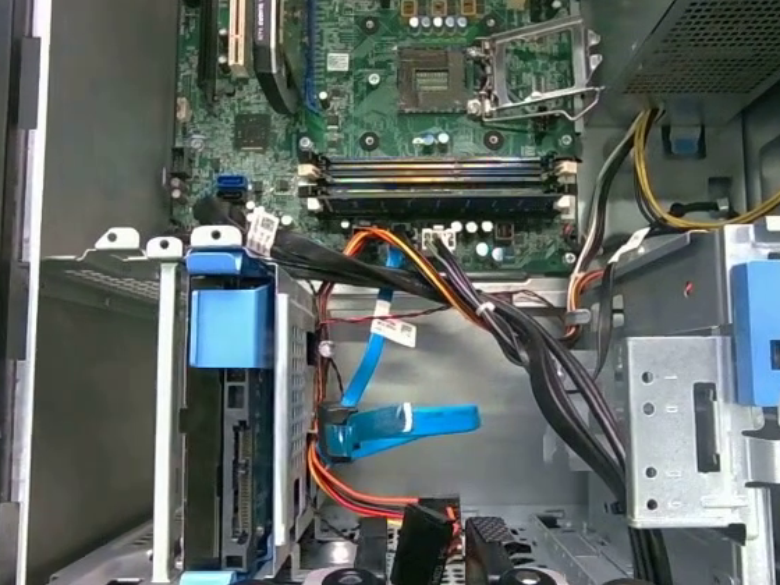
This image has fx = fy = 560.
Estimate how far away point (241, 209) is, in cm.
33.0
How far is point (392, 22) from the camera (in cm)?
34.0
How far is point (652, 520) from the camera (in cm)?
17.3
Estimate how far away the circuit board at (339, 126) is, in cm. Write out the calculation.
Actual size ~ 24.1 cm
Edges: (178, 123), (574, 132)
Size in pixels = sqrt((574 - 178)**2 + (132 - 123)**2) = 396 px
Distance = focal length * actual size / size in pixels = 560 * 24.1 / 396 = 34.1 cm
